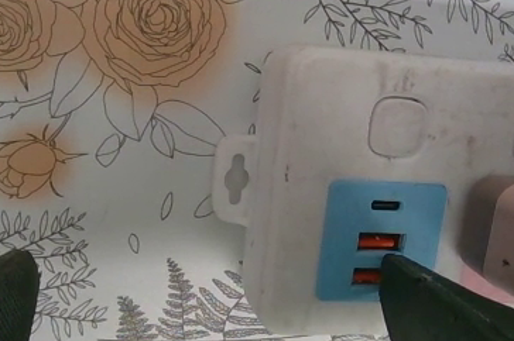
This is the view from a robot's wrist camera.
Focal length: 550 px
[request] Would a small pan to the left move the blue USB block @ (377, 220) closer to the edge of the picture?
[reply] yes
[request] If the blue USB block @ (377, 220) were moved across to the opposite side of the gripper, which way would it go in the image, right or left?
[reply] left
